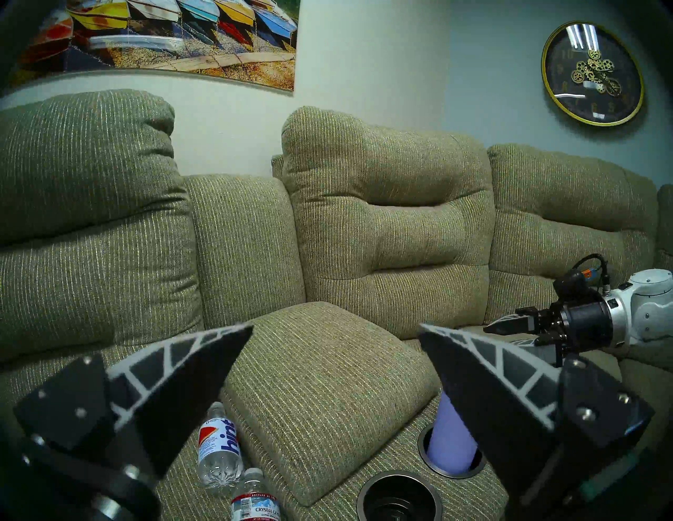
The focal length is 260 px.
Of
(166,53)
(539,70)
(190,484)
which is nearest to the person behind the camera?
(190,484)

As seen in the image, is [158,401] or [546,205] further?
[546,205]

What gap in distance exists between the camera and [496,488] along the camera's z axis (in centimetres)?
27.3

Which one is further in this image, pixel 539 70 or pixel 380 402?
pixel 539 70

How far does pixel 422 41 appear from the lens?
4.080 feet

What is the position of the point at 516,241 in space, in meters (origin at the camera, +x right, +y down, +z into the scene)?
(0.624, -0.059, 0.817)

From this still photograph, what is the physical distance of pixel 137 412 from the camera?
0.053m

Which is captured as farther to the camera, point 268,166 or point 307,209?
point 268,166

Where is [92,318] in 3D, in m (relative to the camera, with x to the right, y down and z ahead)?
(-0.390, 0.095, 0.345)

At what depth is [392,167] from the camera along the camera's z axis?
71.4 cm

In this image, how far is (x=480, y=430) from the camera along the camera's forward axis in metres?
0.071

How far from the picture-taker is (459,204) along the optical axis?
2.695ft

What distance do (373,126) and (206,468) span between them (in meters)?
0.854

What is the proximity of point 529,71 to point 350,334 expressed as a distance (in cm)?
163.3

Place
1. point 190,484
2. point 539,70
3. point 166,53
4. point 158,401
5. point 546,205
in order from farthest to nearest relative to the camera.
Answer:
point 539,70 → point 546,205 → point 166,53 → point 190,484 → point 158,401

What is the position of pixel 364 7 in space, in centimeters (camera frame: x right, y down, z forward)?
(13.9, -115.6, 97.7)

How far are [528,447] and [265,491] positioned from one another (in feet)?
1.265

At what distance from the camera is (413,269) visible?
0.797 meters

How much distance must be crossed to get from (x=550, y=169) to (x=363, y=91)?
0.848 m

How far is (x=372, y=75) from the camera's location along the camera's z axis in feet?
3.695

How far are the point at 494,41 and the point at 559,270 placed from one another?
1.347 metres

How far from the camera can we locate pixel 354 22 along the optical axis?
0.978 m

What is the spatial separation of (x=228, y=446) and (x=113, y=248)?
36.7cm
